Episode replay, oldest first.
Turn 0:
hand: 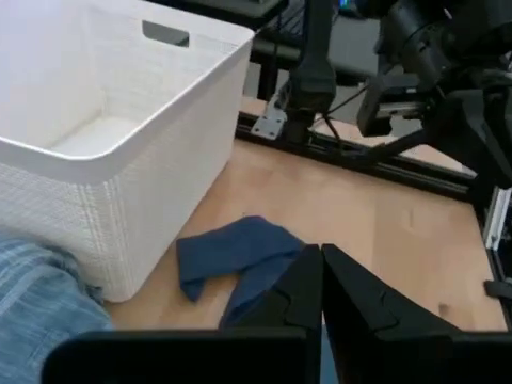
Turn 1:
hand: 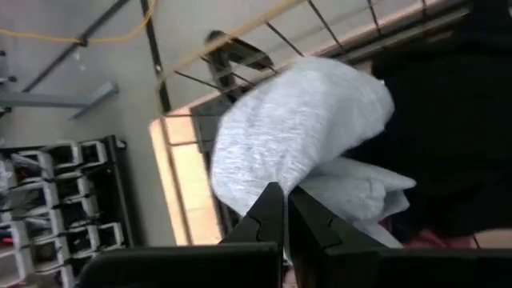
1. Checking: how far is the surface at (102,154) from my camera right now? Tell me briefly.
166.9 cm or so.
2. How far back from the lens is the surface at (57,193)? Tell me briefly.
Roughly 147.1 cm.
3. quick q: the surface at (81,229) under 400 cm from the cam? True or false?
true
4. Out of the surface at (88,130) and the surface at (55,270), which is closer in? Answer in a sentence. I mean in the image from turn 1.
The surface at (55,270) is closest.
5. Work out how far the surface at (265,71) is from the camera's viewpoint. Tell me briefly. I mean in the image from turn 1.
About 28.8 cm from the camera.
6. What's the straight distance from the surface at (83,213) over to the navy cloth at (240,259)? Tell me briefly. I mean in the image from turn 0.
Roughly 20.3 cm.
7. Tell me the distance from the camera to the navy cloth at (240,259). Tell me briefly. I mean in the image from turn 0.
Around 43.6 cm.
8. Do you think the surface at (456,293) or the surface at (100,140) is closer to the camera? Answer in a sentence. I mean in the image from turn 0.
The surface at (456,293) is closer.
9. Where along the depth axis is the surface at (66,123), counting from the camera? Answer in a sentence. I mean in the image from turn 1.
I'd estimate 223.7 cm.
